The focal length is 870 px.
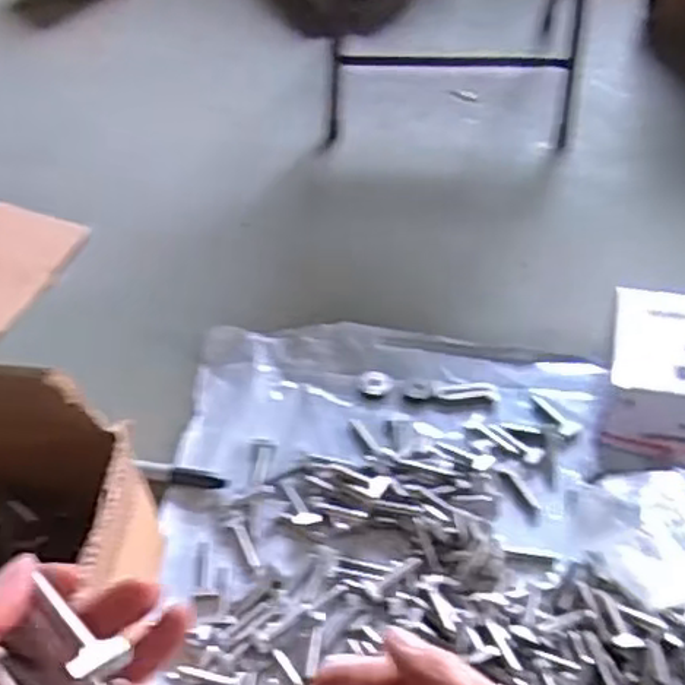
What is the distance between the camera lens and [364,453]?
0.834 m

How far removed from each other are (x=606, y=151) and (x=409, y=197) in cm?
28.5

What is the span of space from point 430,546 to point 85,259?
1.845 feet

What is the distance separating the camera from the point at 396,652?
34.1 cm

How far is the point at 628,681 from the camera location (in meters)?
0.669

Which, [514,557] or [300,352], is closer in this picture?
[514,557]

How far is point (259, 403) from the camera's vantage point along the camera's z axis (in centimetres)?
88.6

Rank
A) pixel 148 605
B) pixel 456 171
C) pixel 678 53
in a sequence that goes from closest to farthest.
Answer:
1. pixel 148 605
2. pixel 456 171
3. pixel 678 53

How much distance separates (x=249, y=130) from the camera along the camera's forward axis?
1189mm

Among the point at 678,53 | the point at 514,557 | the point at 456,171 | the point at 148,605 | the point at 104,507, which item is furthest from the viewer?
the point at 678,53

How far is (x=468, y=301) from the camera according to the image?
990 mm

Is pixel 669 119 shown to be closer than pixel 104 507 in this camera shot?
No

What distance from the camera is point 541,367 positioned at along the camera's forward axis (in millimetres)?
919

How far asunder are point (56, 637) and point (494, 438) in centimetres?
59.9

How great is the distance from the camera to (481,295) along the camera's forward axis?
3.257 feet

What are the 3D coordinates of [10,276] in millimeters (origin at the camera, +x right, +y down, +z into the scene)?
(-401, -80, 1033)

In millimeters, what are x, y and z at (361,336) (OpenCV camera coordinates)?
(20, -6, 934)

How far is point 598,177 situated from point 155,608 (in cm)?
96.6

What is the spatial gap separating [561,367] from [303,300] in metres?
0.302

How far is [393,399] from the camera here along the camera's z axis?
887 mm

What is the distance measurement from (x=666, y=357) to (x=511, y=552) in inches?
9.04

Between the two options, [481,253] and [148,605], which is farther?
[481,253]

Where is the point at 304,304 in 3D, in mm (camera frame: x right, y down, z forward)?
(-45, -44, 1011)
